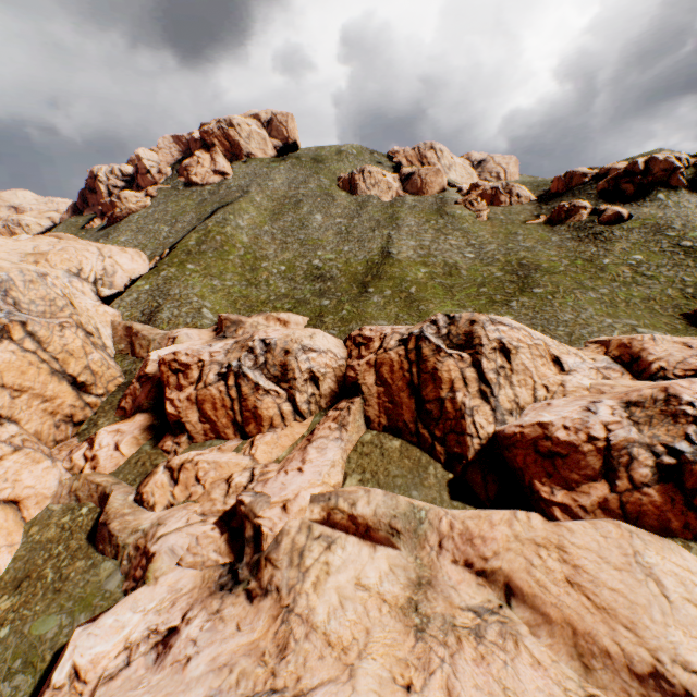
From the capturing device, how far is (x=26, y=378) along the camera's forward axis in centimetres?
2980

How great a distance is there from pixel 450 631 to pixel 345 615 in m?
4.43

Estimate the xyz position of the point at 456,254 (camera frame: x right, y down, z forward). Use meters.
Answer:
(17.14, -14.90, 55.12)

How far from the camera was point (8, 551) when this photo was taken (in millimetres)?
23719

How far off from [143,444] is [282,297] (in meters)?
27.9

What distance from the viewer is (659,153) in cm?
5709

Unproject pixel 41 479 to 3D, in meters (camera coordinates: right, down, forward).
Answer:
(-24.26, 10.38, 27.58)

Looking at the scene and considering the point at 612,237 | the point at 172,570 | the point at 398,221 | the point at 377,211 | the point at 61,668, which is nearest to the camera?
the point at 61,668

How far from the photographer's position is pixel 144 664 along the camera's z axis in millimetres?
15734

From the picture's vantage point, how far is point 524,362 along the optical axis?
2692 centimetres

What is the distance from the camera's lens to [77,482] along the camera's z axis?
91.2ft

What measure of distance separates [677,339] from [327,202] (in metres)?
66.0

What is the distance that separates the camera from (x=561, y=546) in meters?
17.0

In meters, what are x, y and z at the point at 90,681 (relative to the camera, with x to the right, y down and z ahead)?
(-11.39, 14.72, 15.41)

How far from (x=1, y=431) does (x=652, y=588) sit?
42.2 m

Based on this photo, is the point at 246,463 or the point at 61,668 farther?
the point at 246,463

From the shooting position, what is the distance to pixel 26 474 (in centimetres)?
2722

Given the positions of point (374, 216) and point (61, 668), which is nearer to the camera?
point (61, 668)

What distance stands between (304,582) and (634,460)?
18090 mm

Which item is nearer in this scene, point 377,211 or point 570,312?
point 570,312

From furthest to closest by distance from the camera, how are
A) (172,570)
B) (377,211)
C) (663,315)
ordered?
(377,211)
(663,315)
(172,570)

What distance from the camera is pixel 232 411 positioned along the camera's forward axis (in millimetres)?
29812

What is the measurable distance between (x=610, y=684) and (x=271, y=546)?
15.1m
